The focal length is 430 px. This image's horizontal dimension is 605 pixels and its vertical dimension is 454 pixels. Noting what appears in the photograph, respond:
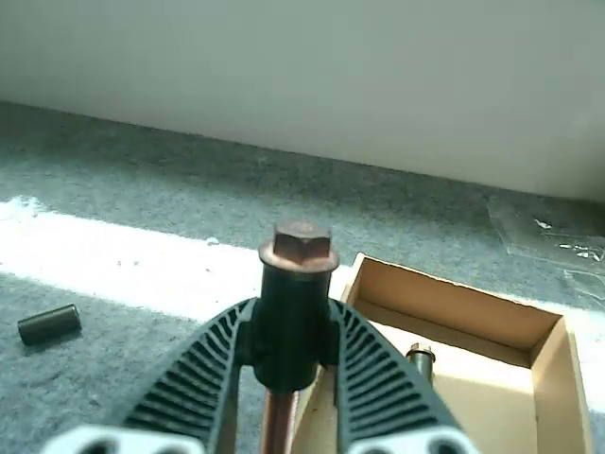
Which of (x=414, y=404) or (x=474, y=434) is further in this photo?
(x=474, y=434)

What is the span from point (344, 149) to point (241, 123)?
0.408ft

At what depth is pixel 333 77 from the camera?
44.7cm

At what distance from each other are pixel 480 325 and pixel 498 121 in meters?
0.235

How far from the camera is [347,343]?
10.1 cm

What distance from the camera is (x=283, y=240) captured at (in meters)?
0.106

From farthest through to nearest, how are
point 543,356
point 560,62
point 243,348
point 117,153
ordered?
point 117,153
point 560,62
point 543,356
point 243,348

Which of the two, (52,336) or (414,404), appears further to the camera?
(52,336)

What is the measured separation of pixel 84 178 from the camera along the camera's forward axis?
0.431m

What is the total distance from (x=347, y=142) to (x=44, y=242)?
31.6 cm

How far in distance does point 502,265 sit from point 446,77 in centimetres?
19.3

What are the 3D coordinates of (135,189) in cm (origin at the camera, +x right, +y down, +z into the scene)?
(-17.7, -3.8, 42.6)

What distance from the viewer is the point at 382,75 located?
0.437 m

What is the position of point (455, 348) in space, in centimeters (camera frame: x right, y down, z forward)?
(10.6, 9.0, 31.9)

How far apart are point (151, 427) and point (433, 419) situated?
0.166 feet

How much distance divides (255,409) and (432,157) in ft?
1.112

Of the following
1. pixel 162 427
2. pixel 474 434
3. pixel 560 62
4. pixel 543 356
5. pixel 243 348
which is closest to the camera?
pixel 162 427

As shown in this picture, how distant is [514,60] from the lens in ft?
1.338

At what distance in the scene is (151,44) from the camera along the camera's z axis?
1.501ft

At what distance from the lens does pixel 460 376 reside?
0.991 ft

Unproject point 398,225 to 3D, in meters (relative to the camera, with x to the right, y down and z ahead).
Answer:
(0.085, -0.002, 0.425)

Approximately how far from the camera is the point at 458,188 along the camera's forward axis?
1.596ft

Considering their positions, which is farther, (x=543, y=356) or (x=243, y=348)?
(x=543, y=356)
